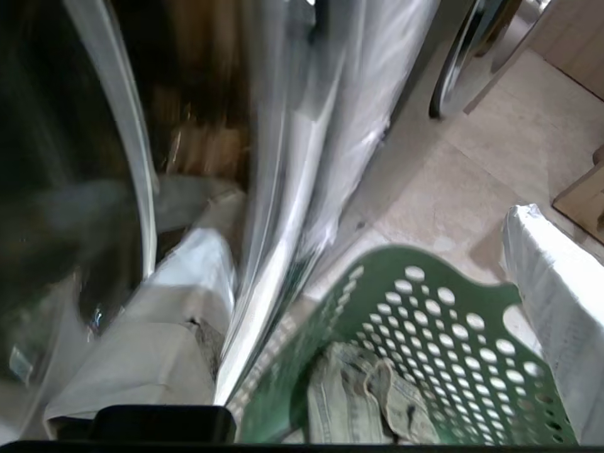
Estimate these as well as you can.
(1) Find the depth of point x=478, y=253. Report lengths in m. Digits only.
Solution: 0.882
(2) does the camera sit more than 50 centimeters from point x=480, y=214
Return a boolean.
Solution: true
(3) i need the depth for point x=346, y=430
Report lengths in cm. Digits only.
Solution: 54.2
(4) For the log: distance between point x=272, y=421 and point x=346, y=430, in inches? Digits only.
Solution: 4.1
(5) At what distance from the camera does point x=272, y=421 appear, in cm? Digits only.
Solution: 57.1
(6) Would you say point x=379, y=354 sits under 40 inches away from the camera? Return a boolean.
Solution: true
